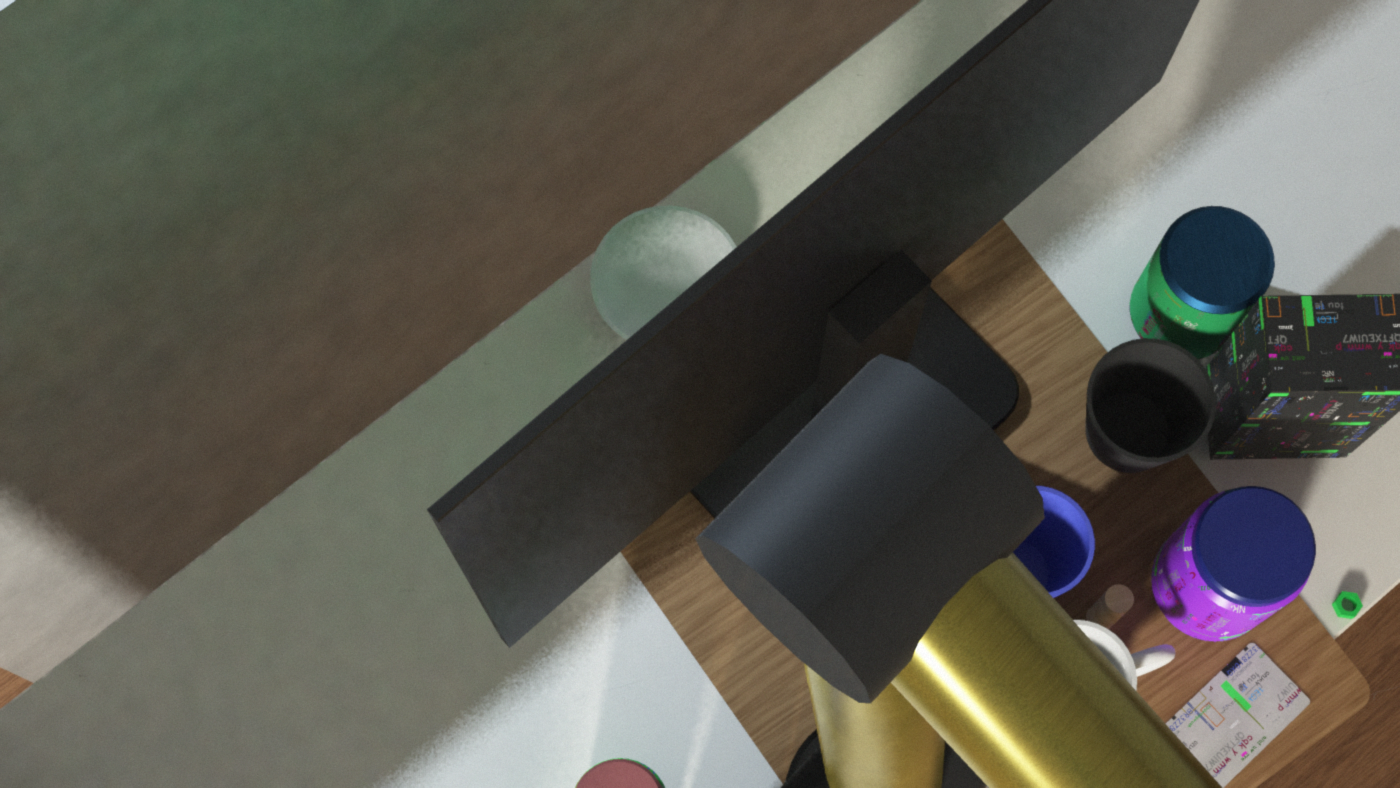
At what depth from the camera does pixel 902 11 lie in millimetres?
2138

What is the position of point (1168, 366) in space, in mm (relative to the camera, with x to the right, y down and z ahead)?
(309, -18, 1384)

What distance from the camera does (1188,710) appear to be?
1.37 metres

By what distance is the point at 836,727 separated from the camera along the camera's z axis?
96.7cm

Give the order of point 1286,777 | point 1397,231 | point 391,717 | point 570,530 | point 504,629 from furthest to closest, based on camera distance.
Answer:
point 1286,777
point 1397,231
point 391,717
point 504,629
point 570,530

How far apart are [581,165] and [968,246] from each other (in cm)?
62.6

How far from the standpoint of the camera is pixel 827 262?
1.07 metres

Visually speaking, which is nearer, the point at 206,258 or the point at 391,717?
the point at 391,717

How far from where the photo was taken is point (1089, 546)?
130.2cm

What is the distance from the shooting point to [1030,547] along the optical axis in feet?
4.60

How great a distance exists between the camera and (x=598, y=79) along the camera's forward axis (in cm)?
173.4

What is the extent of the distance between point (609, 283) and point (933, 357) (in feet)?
0.75

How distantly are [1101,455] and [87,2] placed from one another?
70.1cm

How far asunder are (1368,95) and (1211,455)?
11.71 inches

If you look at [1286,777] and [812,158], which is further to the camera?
[1286,777]

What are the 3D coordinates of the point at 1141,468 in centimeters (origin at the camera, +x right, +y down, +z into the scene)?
(29.2, 4.9, 138.6)

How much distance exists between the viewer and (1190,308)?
4.414 ft
